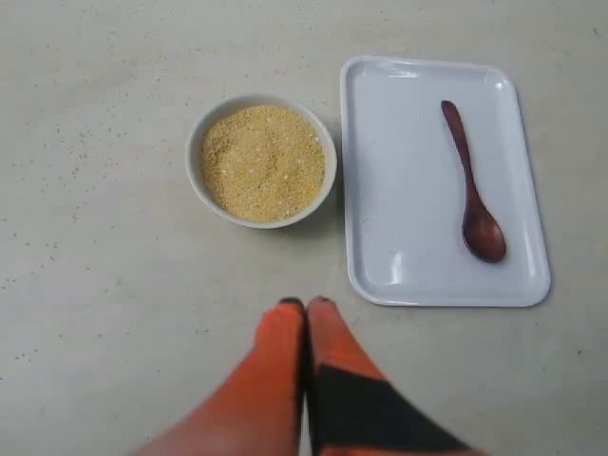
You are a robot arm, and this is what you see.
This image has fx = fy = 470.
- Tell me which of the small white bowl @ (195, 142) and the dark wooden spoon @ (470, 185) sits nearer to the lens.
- the small white bowl
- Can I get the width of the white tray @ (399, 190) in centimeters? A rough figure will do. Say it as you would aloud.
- nineteen centimetres
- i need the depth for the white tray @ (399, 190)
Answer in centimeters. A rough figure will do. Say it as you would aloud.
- forty-six centimetres
